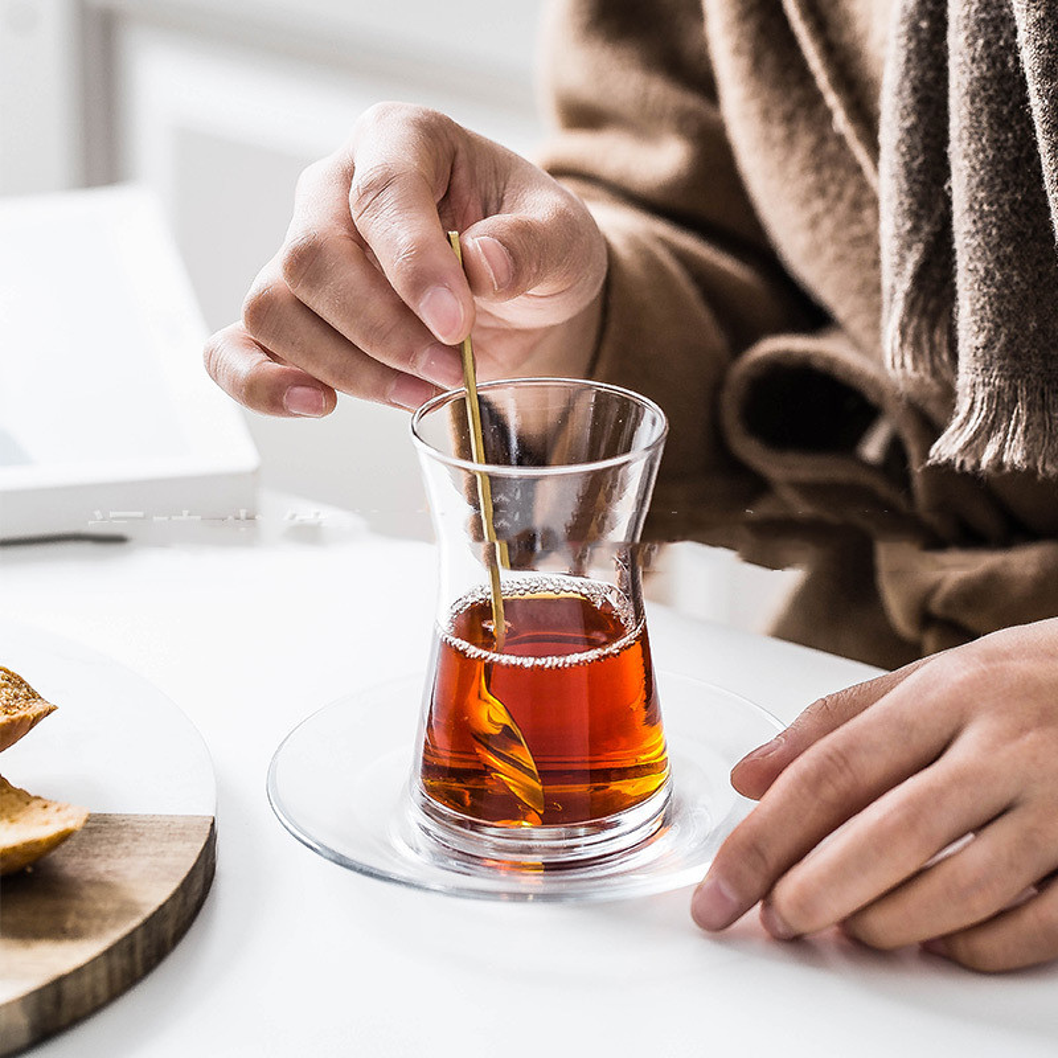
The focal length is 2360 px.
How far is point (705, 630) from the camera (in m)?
0.69
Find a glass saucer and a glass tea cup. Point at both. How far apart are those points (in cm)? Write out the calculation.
Glass saucer: pixel (390, 847), depth ~ 54.9 cm
Glass tea cup: pixel (538, 628), depth ~ 54.9 cm
Offset across the image ~ 6.1 cm
Depth offset = 54.9 - 54.9 = 0.0 cm
Total distance = sqrt(offset across the image**2 + depth offset**2) = sqrt(6.1**2 + 0.0**2) = 6.1 cm
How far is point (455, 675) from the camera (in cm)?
55.3
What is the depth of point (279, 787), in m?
0.57
